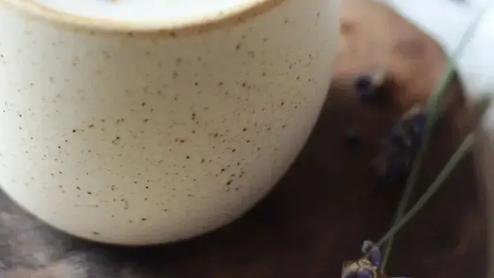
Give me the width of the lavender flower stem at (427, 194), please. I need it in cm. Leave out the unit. 0.2
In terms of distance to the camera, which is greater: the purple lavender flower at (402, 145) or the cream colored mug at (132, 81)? purple lavender flower
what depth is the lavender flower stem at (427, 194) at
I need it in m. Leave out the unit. 0.333
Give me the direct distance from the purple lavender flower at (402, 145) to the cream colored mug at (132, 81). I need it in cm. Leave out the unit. 9.1
